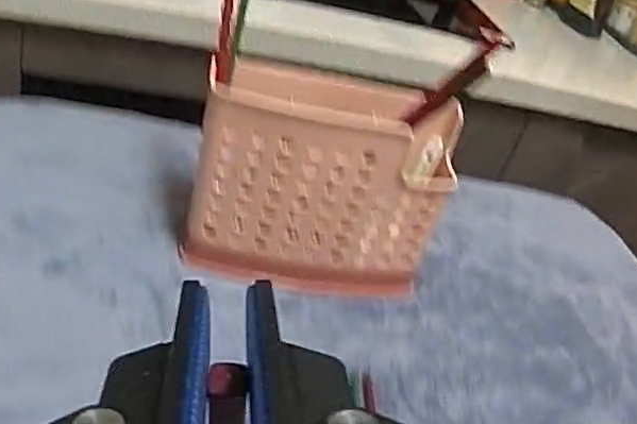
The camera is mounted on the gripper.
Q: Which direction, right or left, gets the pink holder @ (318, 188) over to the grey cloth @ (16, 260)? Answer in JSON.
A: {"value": "left"}
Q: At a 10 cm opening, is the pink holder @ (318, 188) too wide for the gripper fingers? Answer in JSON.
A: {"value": true}
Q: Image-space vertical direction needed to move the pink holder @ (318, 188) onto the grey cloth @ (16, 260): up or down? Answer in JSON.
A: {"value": "down"}
